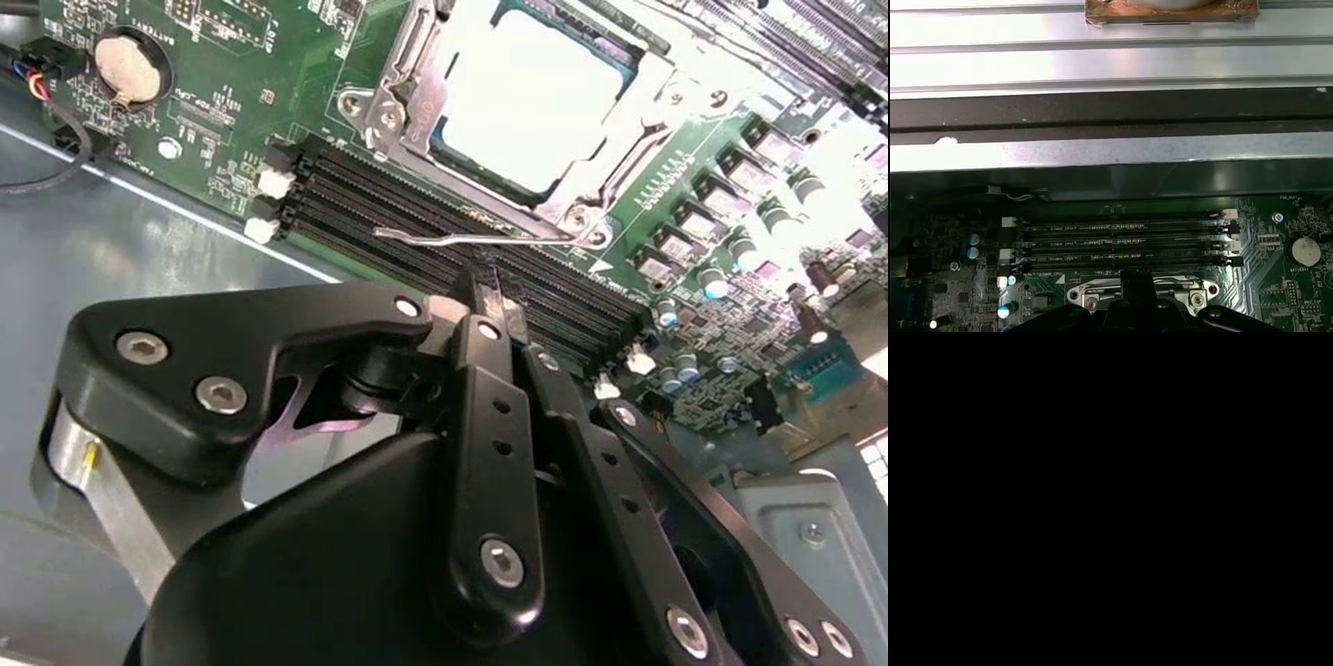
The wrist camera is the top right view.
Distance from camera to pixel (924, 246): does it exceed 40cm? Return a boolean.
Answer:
false
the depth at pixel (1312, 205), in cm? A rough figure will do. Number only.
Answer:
22
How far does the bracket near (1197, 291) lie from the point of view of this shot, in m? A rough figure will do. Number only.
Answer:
0.20
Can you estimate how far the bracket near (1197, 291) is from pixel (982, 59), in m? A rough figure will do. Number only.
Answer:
0.26
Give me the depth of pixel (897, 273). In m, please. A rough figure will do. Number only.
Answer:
0.19
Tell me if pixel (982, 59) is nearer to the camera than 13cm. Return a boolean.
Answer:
false
